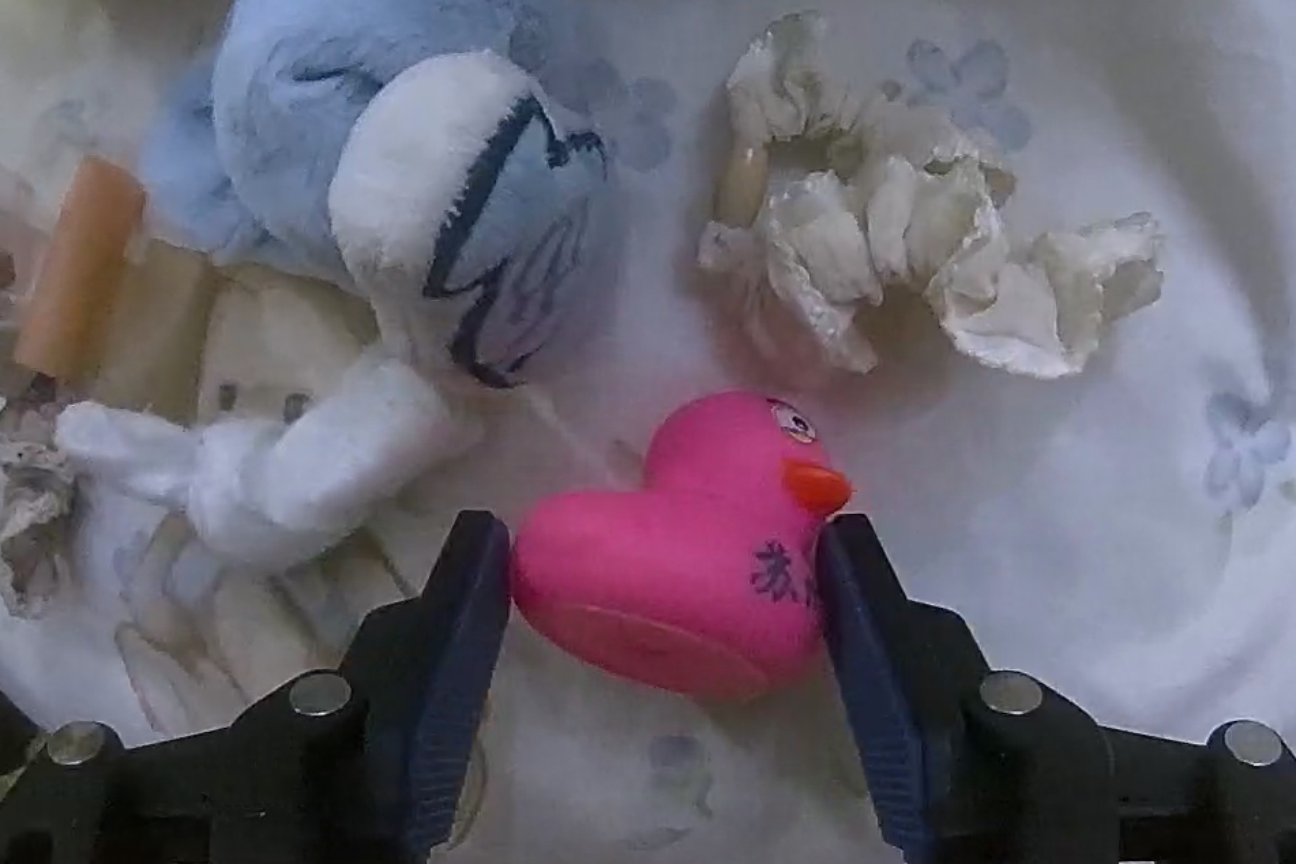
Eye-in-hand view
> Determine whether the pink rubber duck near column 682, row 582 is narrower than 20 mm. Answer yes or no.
no
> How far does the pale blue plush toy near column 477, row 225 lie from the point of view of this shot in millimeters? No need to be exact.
89 mm
